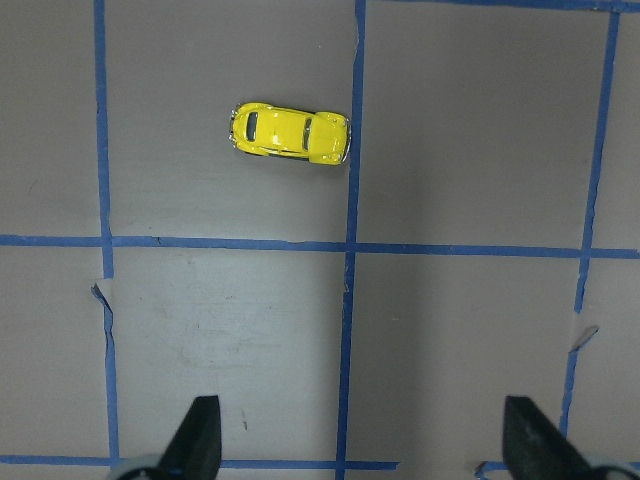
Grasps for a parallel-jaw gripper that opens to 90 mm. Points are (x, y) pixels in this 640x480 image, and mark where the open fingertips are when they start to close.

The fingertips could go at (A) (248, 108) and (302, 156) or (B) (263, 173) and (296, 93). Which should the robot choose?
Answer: B

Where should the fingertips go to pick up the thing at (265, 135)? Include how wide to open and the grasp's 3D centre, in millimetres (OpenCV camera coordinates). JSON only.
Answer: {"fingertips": [[288, 170], [295, 99]], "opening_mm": 66, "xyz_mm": [-29, -101, 441]}

